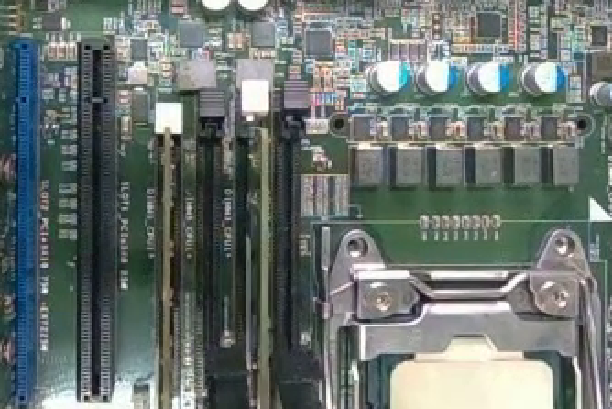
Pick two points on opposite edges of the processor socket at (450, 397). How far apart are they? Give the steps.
True size ≈ 4.2 cm
Opposite edges: (391, 397), (554, 397)
Size in pixels = 554 − 391 = 163 px
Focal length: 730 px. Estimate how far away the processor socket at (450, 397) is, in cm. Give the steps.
Depth = focal length × true size / size in pixels = 730 × 4.2 / 163 = 18.8 cm
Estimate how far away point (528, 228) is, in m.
0.192
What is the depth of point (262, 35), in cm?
19.1
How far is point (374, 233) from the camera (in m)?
0.191
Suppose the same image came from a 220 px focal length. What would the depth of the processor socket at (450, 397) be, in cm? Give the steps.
Depth = focal length × true size / size in pixels = 220 × 4.2 / 163 = 5.7 cm
